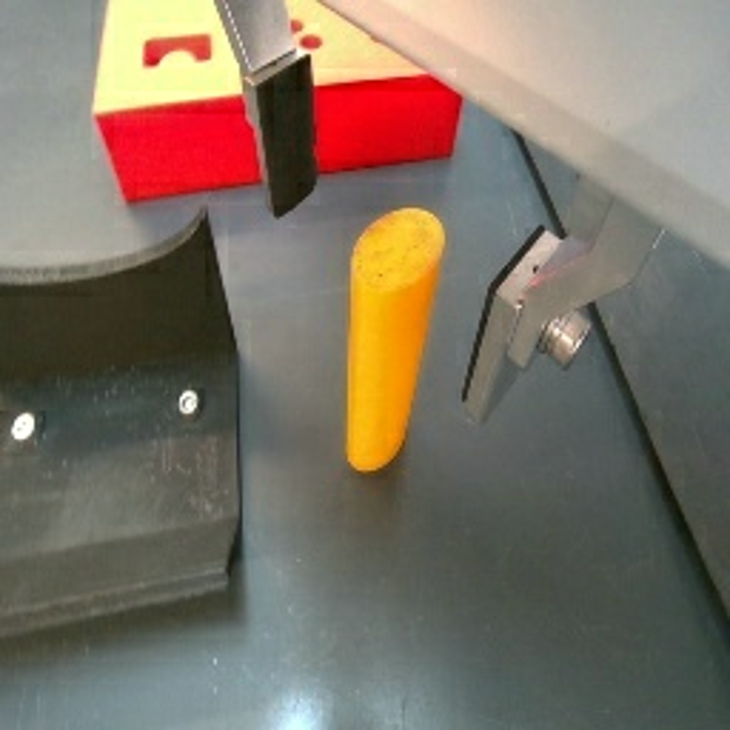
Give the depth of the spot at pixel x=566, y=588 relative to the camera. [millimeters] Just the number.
197
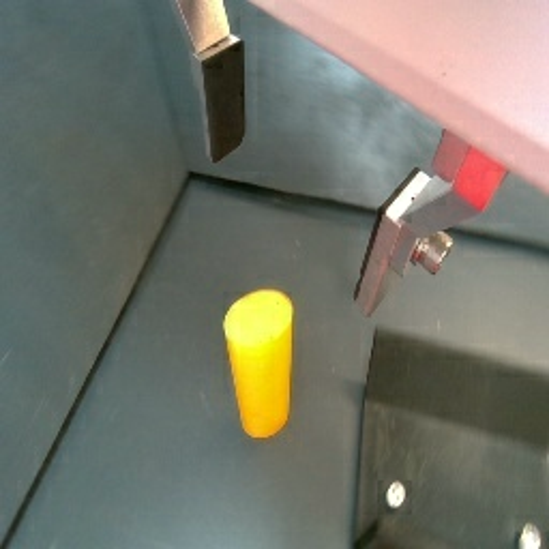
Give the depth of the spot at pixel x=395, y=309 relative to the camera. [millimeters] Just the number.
284
